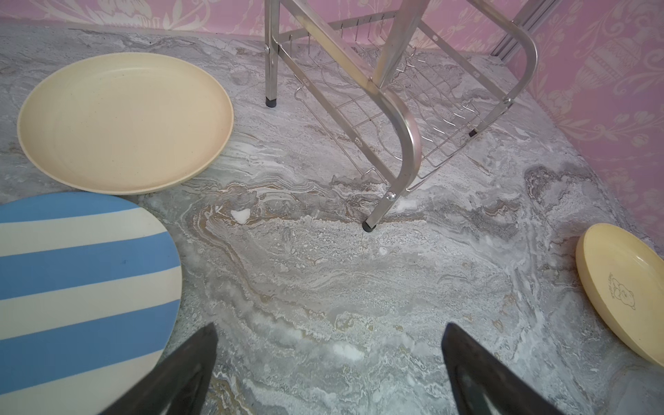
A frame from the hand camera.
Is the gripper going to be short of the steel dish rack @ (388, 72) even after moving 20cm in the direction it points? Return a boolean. False
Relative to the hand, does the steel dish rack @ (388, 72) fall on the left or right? Right
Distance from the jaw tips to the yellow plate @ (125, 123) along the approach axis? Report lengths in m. ~0.236m
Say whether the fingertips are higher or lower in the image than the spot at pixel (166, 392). Higher
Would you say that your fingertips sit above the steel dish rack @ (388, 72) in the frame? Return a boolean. False
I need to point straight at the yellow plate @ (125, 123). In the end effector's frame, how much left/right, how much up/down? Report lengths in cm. Left 24.5cm, up 4.2cm
